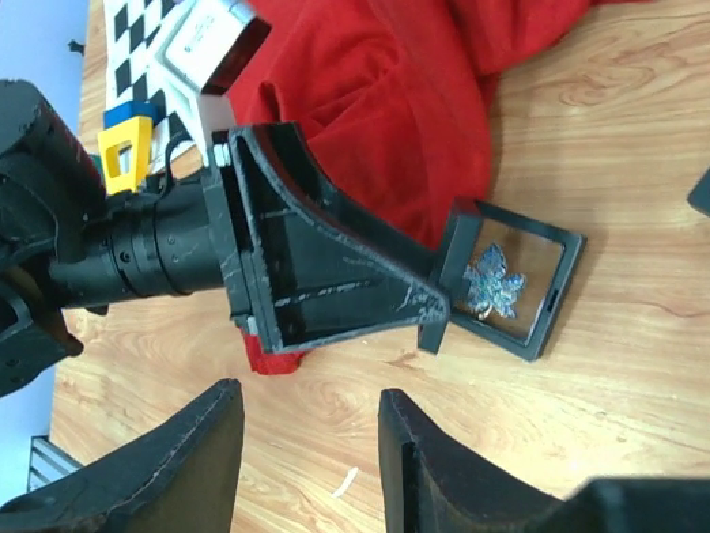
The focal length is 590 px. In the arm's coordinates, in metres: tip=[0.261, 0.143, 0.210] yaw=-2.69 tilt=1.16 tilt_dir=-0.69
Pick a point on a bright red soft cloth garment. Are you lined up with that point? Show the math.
Bright red soft cloth garment: at (374, 71)
Going straight down, the gripper lands at: (598, 389)
Error right in the image ≈ -0.123 m
Error up in the image ≈ 0.209 m
Image right, in the arm's axes = (cos(yaw), sin(yaw)) = (cos(-2.69), sin(-2.69)) = (-0.900, -0.436)
Image up, in the arm's axes = (-sin(yaw), cos(yaw)) = (0.436, -0.900)
Move = error right · image right + error up · image up = -0.123 · (-0.900, -0.436) + 0.209 · (0.436, -0.900) = (0.202, -0.134) m
New position = tip + move = (0.261, 0.143) + (0.202, -0.134) = (0.463, 0.009) m
Distance to move = √(0.202² + (-0.134)²) = 0.242 m
Lined up (within 0.02 m)? 0.242 ≥ 0.02, so no
